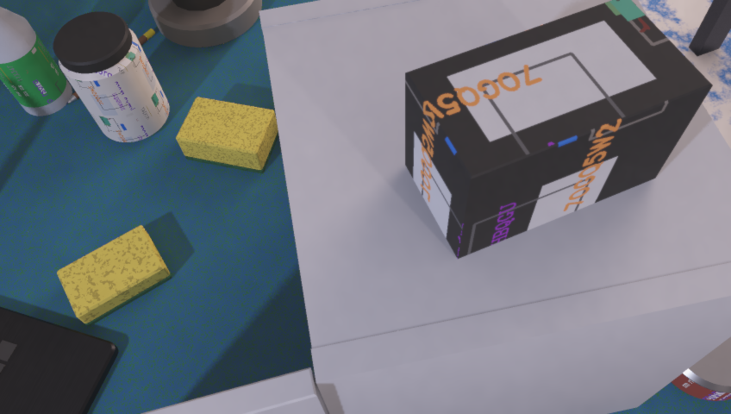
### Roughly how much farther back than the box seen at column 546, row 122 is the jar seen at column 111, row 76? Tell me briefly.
Depth difference is 34 cm.

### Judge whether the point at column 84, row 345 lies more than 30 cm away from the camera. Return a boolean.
True

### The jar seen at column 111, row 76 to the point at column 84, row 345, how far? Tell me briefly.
That's roughly 26 cm.

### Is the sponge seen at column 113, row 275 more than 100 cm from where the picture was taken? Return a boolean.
False

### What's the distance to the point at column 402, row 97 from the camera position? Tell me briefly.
That's 38 cm.

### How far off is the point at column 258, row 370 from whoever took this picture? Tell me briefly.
Somewhere near 56 cm.

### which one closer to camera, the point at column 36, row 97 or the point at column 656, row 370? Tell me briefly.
The point at column 656, row 370 is closest.

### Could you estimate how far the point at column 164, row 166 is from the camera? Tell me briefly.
68 cm or so.

